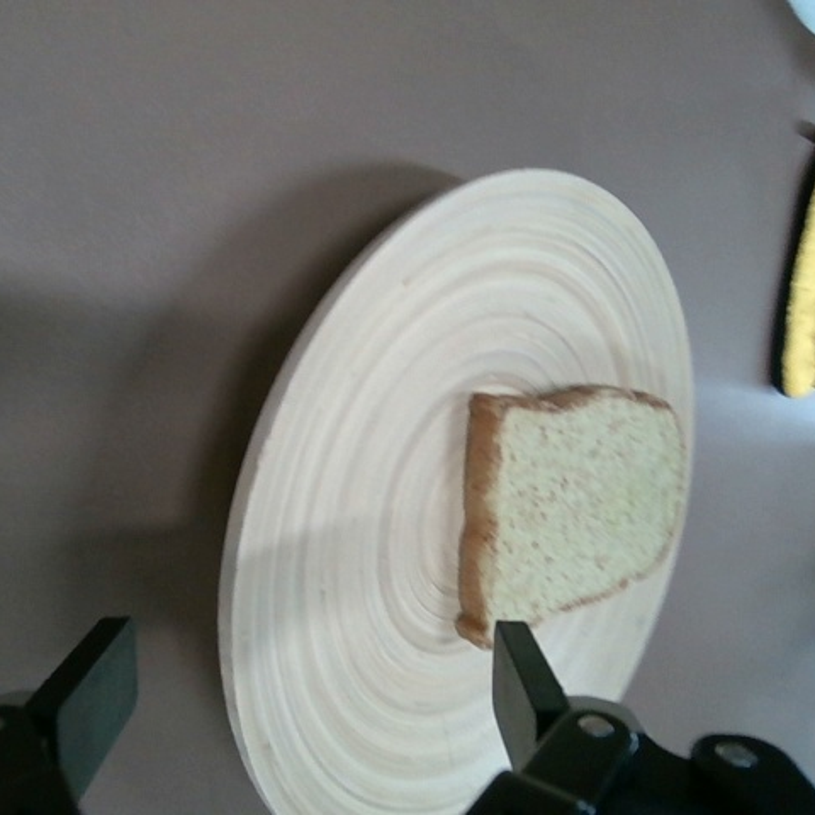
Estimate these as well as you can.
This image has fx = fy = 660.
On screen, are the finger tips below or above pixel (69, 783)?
Above.
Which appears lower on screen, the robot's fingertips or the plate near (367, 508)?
The robot's fingertips.
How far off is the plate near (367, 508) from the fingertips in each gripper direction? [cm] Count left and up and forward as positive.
(-1.5, +1.8, +9.2)
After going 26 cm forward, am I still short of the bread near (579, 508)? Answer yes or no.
No.
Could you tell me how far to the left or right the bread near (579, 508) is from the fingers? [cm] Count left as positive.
-11.9
